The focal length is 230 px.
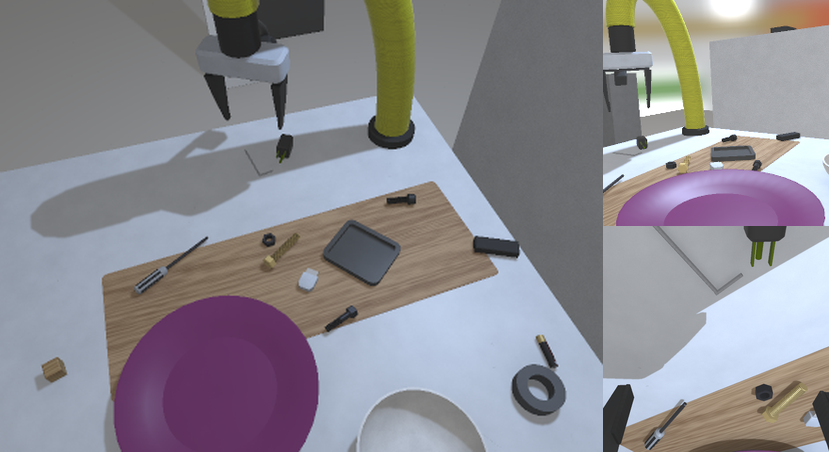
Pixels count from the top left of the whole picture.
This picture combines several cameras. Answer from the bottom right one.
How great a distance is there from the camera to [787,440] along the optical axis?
15.23 inches

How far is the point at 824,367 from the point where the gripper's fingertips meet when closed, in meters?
0.201

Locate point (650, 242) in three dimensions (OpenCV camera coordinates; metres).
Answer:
(-0.050, -0.074, 0.176)

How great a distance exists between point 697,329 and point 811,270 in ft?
0.371

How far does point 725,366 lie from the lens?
0.880ft

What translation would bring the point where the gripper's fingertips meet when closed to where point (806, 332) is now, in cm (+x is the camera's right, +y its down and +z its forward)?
(8.6, -3.2, 12.7)

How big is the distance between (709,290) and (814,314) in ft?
0.333

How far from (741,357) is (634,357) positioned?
119mm

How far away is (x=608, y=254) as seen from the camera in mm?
181

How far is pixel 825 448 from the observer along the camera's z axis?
40.8cm

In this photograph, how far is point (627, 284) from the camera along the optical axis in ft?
0.652

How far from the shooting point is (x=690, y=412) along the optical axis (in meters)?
0.329

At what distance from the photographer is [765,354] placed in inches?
10.14

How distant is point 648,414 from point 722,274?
236 mm

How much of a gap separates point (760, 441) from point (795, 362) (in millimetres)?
189

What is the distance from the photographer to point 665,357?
0.844 feet

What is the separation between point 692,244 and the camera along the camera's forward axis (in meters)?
0.178

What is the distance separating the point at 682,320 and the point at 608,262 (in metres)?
0.081

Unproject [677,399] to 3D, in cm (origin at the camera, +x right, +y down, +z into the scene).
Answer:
(-5.1, 8.0, 30.8)

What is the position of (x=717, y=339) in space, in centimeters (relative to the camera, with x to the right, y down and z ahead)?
(0.1, 0.1, 24.2)

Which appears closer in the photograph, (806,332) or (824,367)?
(806,332)
